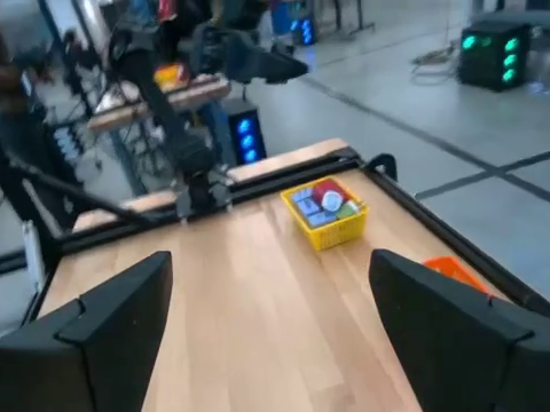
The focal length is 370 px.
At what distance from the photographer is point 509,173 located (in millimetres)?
2258

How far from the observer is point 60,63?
202.7 cm

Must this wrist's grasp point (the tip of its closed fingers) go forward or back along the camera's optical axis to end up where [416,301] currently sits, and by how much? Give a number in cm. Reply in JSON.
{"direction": "back", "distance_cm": 2.4}

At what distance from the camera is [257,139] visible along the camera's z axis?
2.80 metres

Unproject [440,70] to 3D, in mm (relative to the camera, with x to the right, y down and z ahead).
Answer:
(1728, -1431, 4049)

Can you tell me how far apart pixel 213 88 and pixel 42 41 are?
3.566 ft

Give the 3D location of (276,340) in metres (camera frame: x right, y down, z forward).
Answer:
(0.001, 0.186, 0.516)

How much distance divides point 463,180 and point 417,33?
3707mm

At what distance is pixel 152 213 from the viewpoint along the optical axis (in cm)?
84.5

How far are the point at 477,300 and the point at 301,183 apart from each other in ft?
2.63

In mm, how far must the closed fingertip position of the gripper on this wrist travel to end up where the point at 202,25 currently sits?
414

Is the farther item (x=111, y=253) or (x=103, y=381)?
(x=111, y=253)

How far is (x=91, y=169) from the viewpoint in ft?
11.94

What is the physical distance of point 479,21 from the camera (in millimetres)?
3373

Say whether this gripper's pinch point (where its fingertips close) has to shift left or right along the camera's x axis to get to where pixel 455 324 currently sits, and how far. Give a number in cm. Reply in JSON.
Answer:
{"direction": "right", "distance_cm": 3.4}

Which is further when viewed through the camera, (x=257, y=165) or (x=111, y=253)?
(x=257, y=165)

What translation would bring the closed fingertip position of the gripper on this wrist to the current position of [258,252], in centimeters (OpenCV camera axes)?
(-3.3, 6.8, 58.0)

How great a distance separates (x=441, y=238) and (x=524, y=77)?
3.44 metres

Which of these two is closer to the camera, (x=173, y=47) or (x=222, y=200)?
(x=173, y=47)

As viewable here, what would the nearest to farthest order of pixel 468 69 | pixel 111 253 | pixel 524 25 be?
pixel 111 253
pixel 524 25
pixel 468 69

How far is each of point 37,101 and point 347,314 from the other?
6.987 ft

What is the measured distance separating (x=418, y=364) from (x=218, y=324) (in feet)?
1.66

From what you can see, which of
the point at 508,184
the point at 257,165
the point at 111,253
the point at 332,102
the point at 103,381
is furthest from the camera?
the point at 332,102

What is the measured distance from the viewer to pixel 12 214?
3.09 meters

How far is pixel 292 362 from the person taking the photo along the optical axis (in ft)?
1.58

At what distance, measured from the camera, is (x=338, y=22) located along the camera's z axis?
6.17 m

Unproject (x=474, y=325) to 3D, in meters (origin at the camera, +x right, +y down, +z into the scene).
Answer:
(0.035, 0.021, 0.069)
